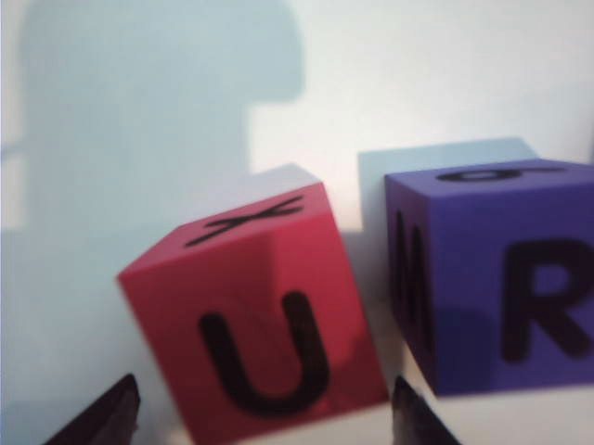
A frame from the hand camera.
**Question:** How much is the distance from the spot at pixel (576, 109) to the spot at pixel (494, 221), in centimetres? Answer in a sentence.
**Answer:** The 3D distance between the spot at pixel (576, 109) and the spot at pixel (494, 221) comes to 7.1 centimetres.

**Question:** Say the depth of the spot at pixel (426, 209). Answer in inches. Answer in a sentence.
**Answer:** The depth of the spot at pixel (426, 209) is 3.7 inches.

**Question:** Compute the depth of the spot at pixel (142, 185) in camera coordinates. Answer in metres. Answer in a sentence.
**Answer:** In this image, the depth of the spot at pixel (142, 185) is roughly 0.140 metres.

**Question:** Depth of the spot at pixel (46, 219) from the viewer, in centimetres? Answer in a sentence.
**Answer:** Relative to the camera, the spot at pixel (46, 219) sits at a depth of 14.3 centimetres.

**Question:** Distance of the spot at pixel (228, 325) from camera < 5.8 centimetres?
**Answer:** no

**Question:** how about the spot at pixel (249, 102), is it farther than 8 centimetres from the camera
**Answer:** yes

